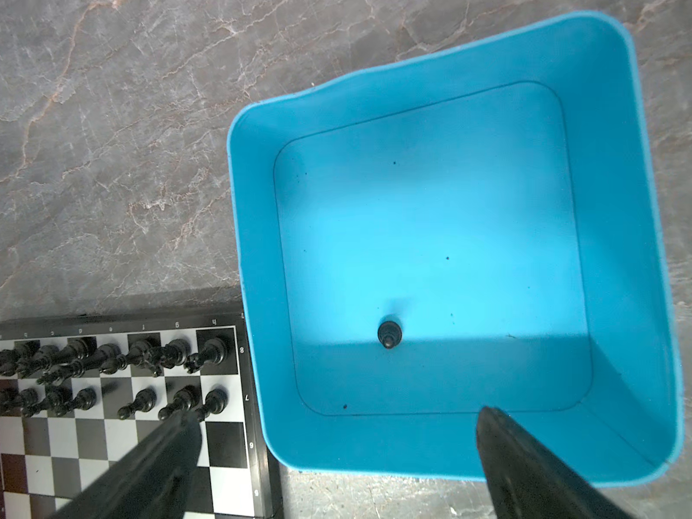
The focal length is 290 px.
Estimate the camera's range to the surface at <438, 106>.
18.5cm, roughly.

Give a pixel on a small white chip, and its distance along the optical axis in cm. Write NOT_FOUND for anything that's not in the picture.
NOT_FOUND

Is a black pawn visible? Yes or no?
Yes.

